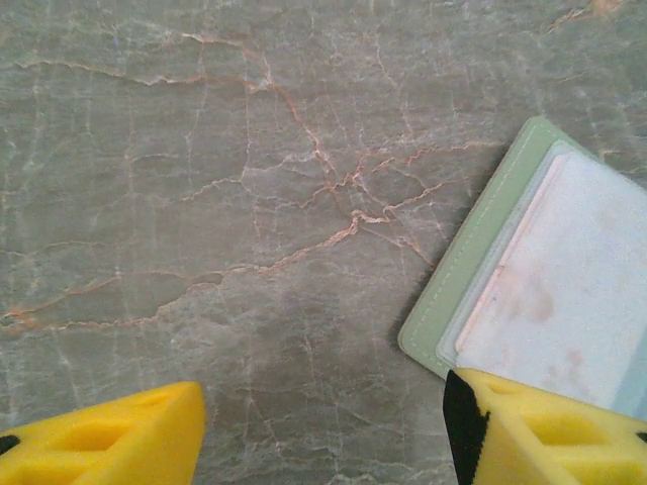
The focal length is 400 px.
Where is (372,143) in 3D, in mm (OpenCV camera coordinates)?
(21, -39, 157)

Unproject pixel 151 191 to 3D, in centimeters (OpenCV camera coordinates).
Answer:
(-6.3, -2.0, 14.9)

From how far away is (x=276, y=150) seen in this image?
0.15m

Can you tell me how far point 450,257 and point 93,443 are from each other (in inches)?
4.86

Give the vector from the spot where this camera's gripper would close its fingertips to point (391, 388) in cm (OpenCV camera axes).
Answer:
(2.4, 1.6, 4.5)

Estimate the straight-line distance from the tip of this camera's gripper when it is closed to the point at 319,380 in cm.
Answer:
4.7

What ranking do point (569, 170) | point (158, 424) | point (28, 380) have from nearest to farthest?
1. point (158, 424)
2. point (28, 380)
3. point (569, 170)

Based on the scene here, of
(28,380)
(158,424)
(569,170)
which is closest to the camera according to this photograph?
(158,424)

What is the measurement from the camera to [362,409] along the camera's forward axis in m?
0.14

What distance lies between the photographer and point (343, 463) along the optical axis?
0.13 metres

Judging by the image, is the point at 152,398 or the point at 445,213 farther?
the point at 445,213

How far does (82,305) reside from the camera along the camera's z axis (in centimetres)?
13.9

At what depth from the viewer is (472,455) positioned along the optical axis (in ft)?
0.25

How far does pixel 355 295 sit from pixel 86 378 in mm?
97

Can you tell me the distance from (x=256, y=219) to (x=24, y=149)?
0.09 metres

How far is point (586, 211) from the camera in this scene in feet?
0.51

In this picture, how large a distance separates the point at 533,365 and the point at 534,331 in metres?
0.01

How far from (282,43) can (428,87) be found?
0.207 feet

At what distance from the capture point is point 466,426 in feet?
0.26

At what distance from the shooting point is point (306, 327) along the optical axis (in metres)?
0.14

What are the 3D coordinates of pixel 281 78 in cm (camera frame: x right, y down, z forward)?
(-1.5, -6.7, 16.1)

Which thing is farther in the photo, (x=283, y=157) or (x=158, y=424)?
(x=283, y=157)

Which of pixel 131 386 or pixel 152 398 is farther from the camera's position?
pixel 131 386

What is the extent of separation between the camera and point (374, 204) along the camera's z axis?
0.15m

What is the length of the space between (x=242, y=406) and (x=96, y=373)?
51 mm

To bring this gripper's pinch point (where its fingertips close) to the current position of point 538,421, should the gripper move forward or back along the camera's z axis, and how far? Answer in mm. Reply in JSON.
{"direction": "back", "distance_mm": 24}

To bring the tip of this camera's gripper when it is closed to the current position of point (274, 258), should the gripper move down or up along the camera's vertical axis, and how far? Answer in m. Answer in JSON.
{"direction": "up", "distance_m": 0.029}
